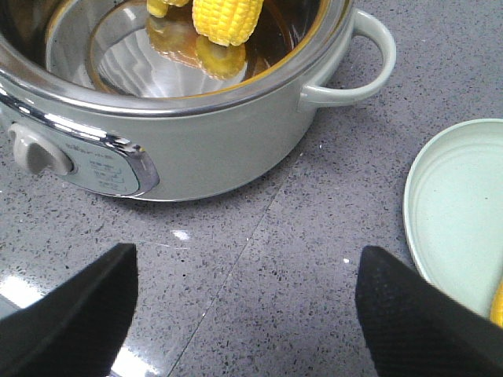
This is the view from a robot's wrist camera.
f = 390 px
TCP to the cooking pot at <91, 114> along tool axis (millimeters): 90
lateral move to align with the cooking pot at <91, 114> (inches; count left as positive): +3.1
